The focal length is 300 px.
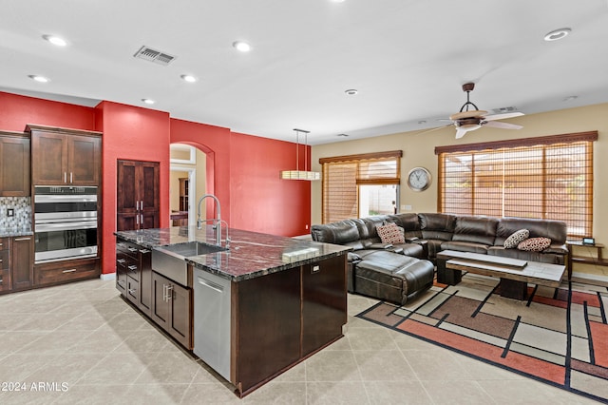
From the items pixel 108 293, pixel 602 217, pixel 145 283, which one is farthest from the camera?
pixel 602 217

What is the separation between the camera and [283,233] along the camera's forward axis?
846cm

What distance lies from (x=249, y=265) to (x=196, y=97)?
3.36 meters

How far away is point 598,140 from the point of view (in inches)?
190

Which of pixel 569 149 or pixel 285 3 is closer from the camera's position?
pixel 285 3

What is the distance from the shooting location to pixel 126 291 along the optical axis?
142 inches

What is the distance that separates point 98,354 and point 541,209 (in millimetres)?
6732

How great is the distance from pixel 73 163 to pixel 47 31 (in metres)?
2.23

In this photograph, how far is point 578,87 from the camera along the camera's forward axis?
408cm

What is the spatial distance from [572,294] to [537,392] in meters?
2.89

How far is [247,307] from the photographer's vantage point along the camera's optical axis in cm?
204

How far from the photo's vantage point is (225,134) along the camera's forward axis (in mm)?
6633

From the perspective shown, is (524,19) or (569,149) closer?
(524,19)

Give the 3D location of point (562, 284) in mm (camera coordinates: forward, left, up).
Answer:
(4625, -3944, -1252)

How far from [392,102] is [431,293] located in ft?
9.52

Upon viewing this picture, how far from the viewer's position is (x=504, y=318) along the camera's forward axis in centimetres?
334

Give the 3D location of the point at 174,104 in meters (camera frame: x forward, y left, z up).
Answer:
(4.87, 2.08, 1.58)

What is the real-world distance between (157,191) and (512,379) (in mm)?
5247

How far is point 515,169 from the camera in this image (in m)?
5.70

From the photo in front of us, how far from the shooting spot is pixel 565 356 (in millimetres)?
2586

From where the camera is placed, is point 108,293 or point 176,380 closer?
point 176,380

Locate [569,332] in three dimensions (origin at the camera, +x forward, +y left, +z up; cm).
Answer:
(302, -264, -129)

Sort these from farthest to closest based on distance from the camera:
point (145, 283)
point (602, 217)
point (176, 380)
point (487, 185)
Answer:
1. point (487, 185)
2. point (602, 217)
3. point (145, 283)
4. point (176, 380)
